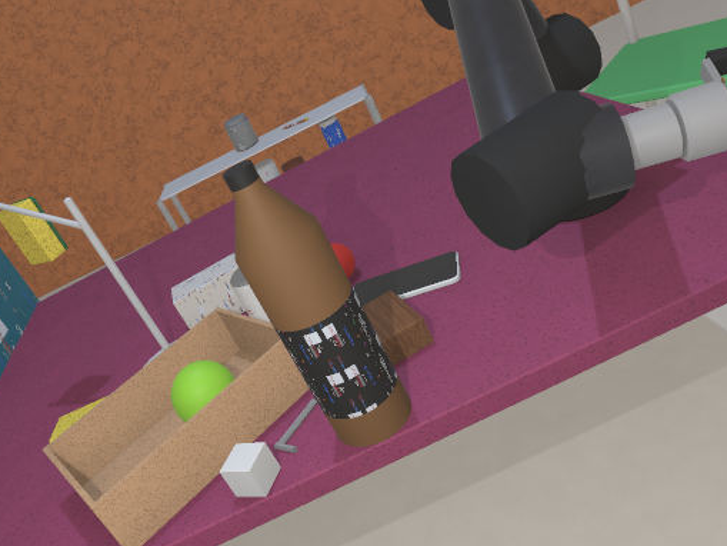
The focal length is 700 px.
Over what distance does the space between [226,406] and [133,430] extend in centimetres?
21.2

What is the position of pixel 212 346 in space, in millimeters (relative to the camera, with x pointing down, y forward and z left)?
(105, 982, 216)

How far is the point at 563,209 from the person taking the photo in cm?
60.3

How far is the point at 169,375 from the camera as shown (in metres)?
0.943

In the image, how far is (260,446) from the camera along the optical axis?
72.9 cm

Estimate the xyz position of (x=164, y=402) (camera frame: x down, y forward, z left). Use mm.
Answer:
(179, 943, 274)

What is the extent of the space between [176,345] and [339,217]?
1.474ft

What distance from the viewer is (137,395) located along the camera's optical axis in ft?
3.005

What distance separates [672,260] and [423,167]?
1.969ft

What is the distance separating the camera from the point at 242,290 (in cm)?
94.0

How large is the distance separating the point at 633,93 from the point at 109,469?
5.371 ft

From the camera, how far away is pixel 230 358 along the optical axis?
1.001 metres

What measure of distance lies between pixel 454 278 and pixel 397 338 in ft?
0.490

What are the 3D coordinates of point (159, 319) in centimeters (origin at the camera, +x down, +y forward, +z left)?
(8.5, 124.4, 37.3)

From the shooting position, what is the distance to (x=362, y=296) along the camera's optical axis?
0.982m

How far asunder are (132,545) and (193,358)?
29.4 cm

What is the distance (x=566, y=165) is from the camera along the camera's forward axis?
590 millimetres

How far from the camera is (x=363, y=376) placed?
27.25 inches
